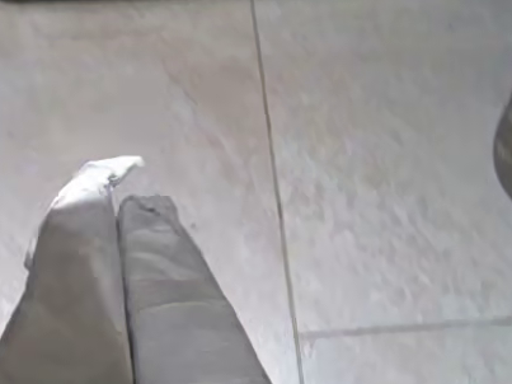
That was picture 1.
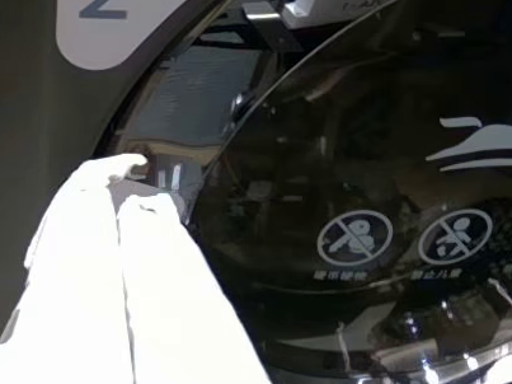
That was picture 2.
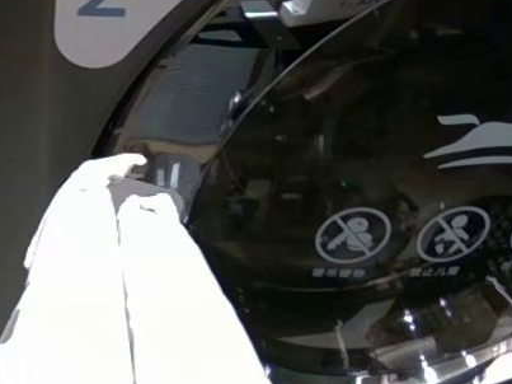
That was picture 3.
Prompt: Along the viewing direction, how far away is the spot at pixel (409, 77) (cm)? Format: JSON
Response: {"answer_cm": 56.1}

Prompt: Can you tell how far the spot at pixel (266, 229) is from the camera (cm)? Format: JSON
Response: {"answer_cm": 62.2}

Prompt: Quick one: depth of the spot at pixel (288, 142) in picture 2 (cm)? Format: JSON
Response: {"answer_cm": 56.7}

